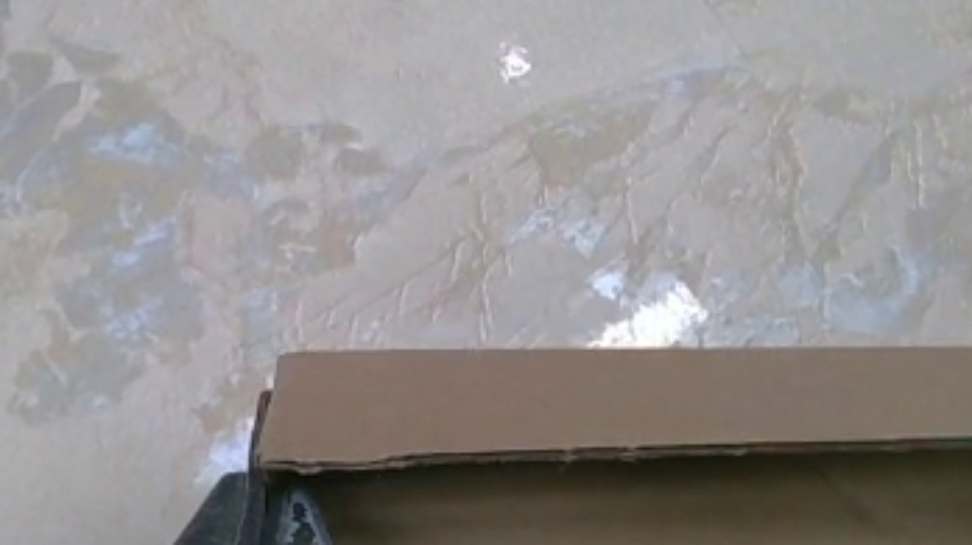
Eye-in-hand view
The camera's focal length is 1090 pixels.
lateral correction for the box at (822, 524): right
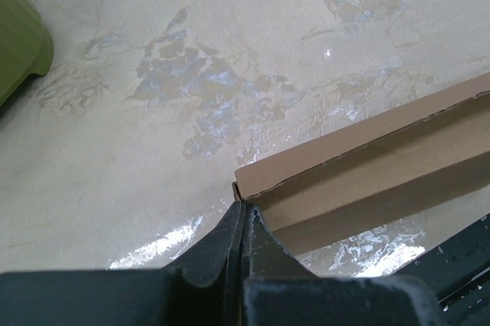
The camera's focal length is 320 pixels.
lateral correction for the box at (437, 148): right
